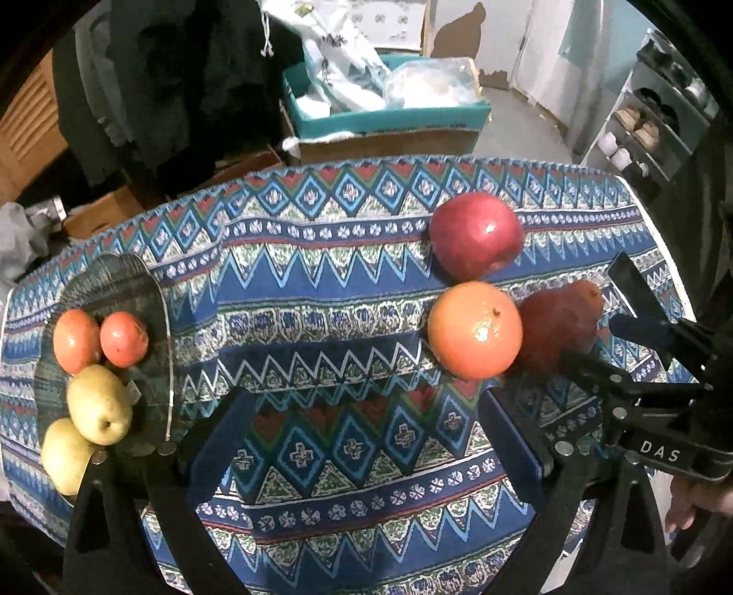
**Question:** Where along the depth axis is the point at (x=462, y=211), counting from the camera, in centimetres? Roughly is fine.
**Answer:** 18 centimetres.

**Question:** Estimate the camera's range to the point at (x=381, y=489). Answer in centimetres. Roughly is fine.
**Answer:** 15 centimetres.

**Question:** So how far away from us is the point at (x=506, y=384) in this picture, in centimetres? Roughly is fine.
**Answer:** 19 centimetres.

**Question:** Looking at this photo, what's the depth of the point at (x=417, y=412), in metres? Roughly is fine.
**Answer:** 0.18 metres.

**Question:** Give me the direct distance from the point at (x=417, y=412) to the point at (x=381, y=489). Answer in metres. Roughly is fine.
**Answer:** 0.06 metres.

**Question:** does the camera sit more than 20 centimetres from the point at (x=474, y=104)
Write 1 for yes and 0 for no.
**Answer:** 1

